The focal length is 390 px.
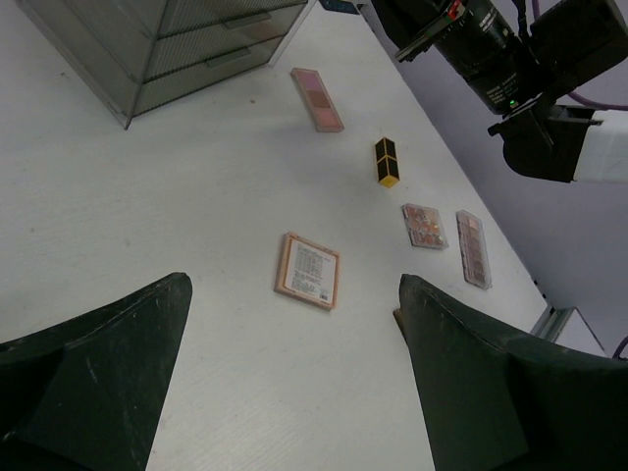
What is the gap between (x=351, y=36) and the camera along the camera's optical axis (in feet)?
2.312

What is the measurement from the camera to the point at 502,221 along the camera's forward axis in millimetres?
761

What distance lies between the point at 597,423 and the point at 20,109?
0.424 m

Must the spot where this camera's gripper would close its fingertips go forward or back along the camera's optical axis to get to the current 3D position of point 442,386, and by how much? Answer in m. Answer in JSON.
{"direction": "back", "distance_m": 0.047}

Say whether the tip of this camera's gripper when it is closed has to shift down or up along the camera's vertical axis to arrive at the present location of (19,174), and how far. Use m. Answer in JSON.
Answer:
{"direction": "up", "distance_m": 0.070}

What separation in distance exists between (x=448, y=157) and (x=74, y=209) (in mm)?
620

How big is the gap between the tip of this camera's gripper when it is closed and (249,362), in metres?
0.227

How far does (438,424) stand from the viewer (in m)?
0.105

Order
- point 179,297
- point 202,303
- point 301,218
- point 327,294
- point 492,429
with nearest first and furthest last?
point 492,429 < point 179,297 < point 202,303 < point 327,294 < point 301,218

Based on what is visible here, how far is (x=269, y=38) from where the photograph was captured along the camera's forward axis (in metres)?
0.462

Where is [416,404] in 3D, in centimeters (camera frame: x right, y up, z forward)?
(12.5, -18.8, 43.5)

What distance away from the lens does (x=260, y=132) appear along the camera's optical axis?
1.563 feet

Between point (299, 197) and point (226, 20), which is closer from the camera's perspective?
point (226, 20)

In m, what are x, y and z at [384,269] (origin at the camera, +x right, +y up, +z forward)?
(0.100, -0.039, 0.497)

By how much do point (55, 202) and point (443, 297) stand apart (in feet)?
1.062

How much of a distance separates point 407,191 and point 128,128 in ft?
1.313

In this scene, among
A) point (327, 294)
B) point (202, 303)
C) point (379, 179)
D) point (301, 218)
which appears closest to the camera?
point (202, 303)

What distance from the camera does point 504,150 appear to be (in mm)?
380

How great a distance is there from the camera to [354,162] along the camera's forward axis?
0.555m

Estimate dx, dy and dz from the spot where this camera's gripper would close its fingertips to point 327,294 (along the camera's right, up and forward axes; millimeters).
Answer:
(28, -43, 268)

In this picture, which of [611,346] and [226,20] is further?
[611,346]

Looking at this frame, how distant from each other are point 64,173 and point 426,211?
0.474 metres

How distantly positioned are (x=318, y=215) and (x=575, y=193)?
1.637 ft

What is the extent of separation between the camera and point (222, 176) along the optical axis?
0.419 m

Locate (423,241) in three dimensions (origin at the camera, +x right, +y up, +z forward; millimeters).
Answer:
(169, -4, 559)

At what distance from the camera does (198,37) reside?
1.153 ft

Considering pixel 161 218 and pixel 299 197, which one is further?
pixel 299 197
